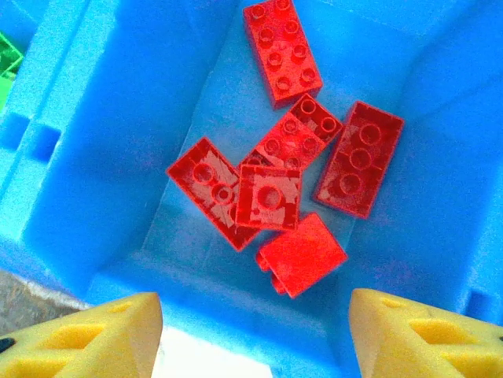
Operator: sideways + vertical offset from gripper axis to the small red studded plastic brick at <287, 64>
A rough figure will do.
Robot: 2 cm to the right and 6 cm up should do it.
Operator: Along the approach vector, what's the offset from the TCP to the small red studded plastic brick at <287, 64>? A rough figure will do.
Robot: Approx. 14 cm.
